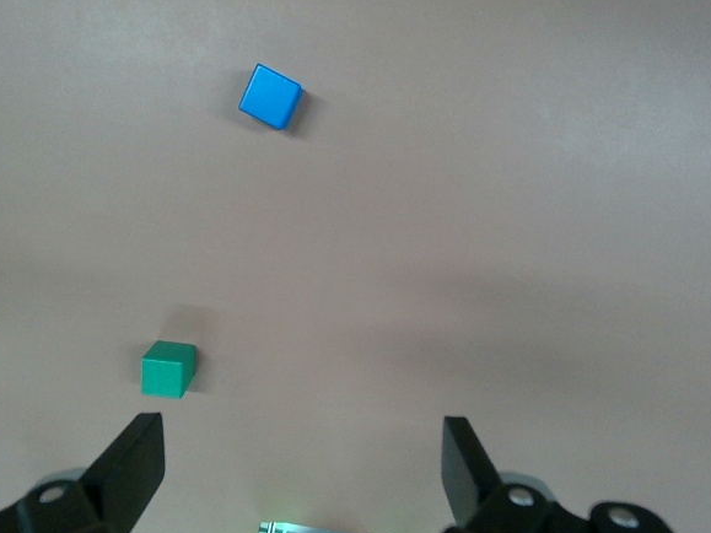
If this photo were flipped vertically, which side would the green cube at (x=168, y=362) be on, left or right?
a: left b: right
a
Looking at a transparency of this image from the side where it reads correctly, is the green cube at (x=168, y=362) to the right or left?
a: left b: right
a
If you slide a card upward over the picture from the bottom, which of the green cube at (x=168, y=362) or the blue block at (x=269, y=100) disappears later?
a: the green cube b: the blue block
b
